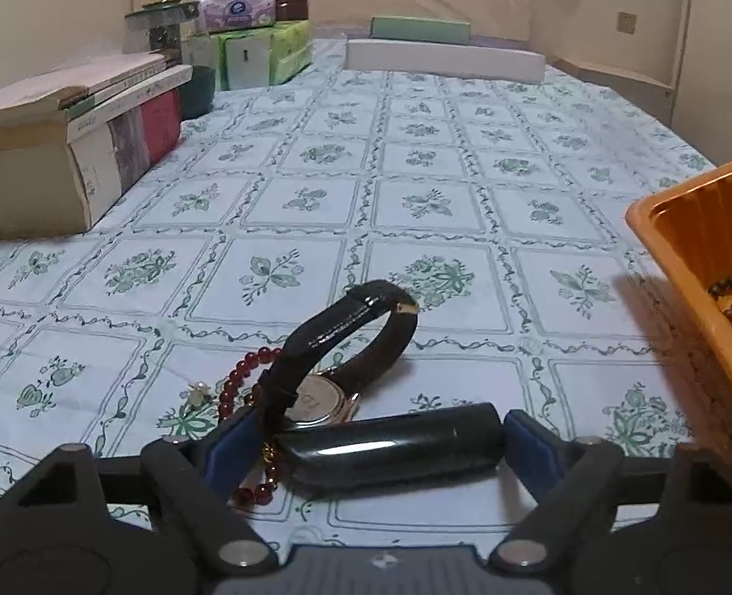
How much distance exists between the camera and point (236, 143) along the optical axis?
17.10 inches

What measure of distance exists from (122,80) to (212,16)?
1.388ft

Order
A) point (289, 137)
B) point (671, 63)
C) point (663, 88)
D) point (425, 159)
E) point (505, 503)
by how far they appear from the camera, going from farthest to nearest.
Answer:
point (671, 63) > point (663, 88) > point (289, 137) > point (425, 159) > point (505, 503)

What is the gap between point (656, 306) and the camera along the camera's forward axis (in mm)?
229

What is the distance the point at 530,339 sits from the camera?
0.21m

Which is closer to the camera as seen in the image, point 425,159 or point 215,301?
point 215,301

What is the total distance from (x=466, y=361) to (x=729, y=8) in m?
1.83

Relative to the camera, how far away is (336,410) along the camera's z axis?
0.549 ft

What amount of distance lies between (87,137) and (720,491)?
384 millimetres

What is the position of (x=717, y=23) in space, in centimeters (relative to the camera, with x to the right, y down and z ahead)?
(127.3, -101.5, 116.6)

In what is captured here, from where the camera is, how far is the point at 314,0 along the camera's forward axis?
1.48m

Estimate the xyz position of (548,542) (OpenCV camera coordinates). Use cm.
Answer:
(2.7, 3.6, 6.0)

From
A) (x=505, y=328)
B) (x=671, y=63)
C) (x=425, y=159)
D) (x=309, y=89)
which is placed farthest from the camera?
(x=671, y=63)

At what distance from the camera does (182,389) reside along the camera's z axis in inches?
7.15

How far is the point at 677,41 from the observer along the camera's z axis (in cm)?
144.8

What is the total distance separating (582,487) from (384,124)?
46.7 cm

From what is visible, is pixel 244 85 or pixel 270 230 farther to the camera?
pixel 244 85

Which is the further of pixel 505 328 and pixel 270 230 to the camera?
pixel 270 230

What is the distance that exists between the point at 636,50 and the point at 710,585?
2.12m

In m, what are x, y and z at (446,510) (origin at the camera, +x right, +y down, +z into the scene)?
(0.025, 0.067, 0.139)

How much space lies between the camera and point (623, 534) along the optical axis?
5.7cm

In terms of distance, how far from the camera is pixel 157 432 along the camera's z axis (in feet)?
0.53

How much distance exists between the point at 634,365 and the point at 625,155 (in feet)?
1.17
